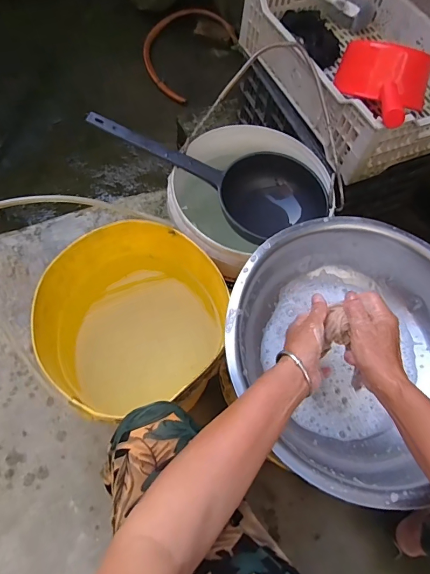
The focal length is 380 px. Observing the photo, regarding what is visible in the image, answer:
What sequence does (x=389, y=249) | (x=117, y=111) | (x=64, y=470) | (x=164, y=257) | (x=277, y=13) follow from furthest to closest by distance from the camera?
(x=117, y=111) → (x=277, y=13) → (x=64, y=470) → (x=164, y=257) → (x=389, y=249)

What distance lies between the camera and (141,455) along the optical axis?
39.8cm

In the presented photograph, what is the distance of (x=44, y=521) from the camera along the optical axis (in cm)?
78.8

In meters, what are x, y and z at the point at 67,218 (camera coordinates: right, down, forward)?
(-0.406, -0.193, 1.058)

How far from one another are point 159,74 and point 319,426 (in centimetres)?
149.6

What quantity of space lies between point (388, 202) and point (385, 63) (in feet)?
1.32

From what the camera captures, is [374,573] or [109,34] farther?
[109,34]

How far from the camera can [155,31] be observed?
5.054 ft

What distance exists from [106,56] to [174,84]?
1.281 feet

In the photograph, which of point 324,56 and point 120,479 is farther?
point 324,56

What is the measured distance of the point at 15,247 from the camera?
1.01m

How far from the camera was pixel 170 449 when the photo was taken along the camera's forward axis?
1.324 ft

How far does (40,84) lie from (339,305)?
65.66 inches

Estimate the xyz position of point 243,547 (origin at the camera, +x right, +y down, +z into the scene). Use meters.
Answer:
(0.030, 0.258, 0.406)

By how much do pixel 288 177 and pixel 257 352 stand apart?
0.37 meters

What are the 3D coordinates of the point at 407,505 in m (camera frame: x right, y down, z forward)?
(0.203, 0.227, 0.416)

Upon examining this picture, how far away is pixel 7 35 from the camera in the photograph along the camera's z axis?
5.467ft

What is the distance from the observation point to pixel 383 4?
933 mm

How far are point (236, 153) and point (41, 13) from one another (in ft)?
5.28

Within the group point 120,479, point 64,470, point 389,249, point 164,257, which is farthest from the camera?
point 64,470

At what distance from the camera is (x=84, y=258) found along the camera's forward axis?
0.65 metres

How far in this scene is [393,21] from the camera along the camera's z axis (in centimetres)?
93.4

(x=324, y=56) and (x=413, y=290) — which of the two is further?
(x=324, y=56)
